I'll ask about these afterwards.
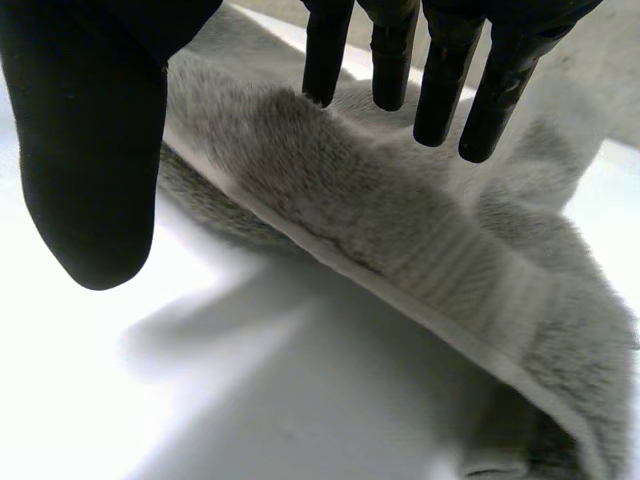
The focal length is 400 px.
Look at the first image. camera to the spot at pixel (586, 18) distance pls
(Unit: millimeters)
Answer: That's 528mm.
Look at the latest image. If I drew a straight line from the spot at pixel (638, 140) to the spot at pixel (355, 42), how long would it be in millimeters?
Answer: Around 472mm.
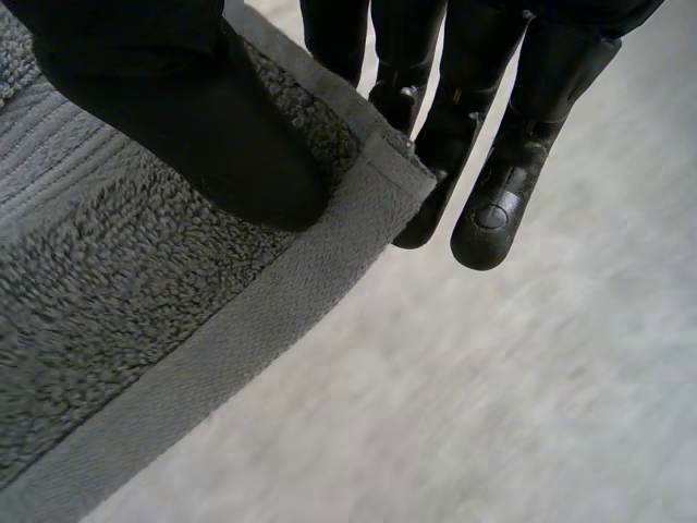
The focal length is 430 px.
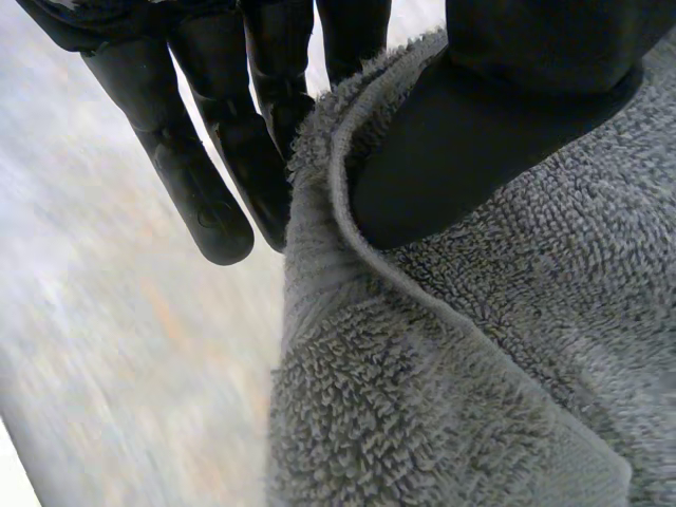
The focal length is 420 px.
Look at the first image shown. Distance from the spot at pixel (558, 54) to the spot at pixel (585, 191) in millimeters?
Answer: They're about 239mm apart.
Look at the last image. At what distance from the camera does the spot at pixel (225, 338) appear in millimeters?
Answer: 542mm from the camera.
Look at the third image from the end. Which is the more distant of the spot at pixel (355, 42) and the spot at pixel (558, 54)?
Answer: Looks like the spot at pixel (355, 42).
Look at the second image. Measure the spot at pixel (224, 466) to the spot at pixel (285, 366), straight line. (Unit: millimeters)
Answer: Around 145mm, point to point.
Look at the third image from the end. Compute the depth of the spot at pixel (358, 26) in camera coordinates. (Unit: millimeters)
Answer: I'd estimate 708mm.
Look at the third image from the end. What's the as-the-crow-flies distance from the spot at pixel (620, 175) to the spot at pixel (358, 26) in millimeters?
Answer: Just about 483mm.
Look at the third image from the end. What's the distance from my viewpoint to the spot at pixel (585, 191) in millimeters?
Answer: Roughly 452mm from the viewpoint.
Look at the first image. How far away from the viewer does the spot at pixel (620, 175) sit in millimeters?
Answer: Roughly 485mm from the viewpoint.
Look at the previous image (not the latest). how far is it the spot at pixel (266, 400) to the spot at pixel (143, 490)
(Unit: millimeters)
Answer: Looks like 185mm.
